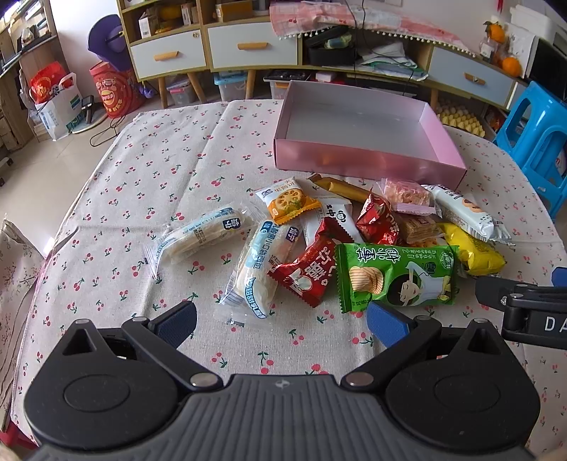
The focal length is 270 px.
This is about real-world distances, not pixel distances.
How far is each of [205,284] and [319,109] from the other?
343 mm

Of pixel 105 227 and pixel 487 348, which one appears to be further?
pixel 105 227

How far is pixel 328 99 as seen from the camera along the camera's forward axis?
1.321 ft

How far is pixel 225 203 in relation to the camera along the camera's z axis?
289mm

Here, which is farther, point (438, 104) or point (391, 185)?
point (438, 104)

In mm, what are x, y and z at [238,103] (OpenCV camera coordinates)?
(-78, -251, 430)

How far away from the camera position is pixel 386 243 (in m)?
0.239

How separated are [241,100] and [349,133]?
21.2 cm

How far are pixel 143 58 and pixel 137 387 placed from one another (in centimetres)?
130.8

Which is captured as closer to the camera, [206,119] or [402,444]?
[402,444]

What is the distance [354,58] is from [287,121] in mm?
786

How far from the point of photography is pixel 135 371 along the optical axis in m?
0.057

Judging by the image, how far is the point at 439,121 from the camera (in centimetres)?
33.1

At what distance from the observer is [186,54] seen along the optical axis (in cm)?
85.8

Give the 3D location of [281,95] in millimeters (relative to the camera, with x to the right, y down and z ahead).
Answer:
(3, -647, 1045)

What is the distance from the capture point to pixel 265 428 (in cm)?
4.4

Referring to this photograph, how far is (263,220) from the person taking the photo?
0.837ft

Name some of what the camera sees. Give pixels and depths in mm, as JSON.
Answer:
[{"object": "red packet", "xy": [307, 271], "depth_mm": 207}, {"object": "green chip bag", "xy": [395, 277], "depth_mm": 187}, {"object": "empty pink box", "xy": [365, 162], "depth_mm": 288}, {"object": "cherry-print tablecloth", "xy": [149, 184], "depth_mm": 317}]
